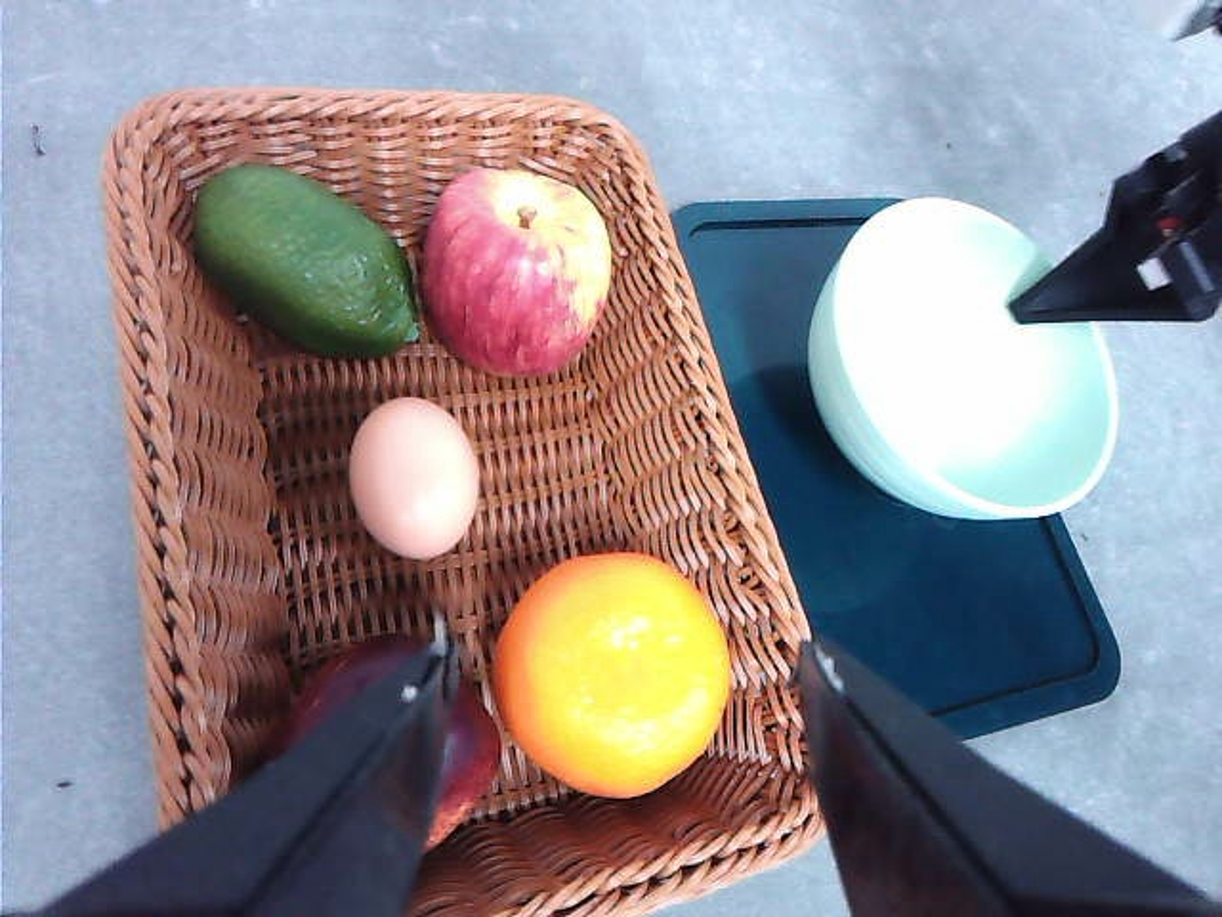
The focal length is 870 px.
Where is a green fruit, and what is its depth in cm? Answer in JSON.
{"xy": [287, 247], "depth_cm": 29.5}
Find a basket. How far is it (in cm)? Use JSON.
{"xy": [613, 453], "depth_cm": 35.5}
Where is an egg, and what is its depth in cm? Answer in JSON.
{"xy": [413, 472], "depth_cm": 29.2}
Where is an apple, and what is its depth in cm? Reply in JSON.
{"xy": [516, 281], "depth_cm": 30.2}
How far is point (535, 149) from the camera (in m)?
0.36
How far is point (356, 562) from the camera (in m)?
0.31
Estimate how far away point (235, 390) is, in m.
0.31
